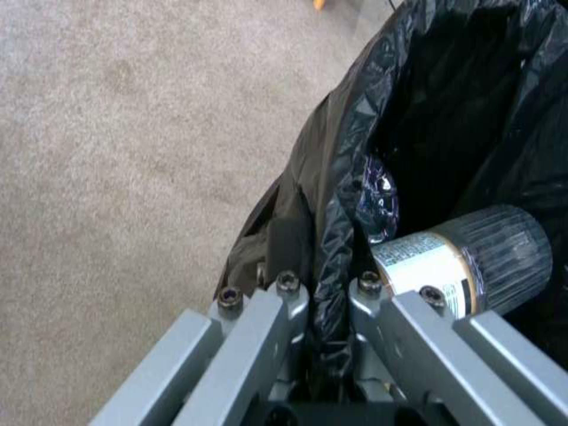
<question>What is the depth value of pixel 163,65? A rough figure will do.</question>
<answer>About 596 mm.</answer>
<question>Is pixel 205,68 more distant from the camera than 300 mm? Return a boolean.</question>
<answer>true</answer>
<question>So how far away from us is pixel 252,355 in this picture? A rough figure will do.</question>
<answer>I'd say 69 mm.</answer>
<question>Which is at less depth: pixel 543,167 or pixel 198,167?</question>
<answer>Pixel 543,167 is nearer.</answer>
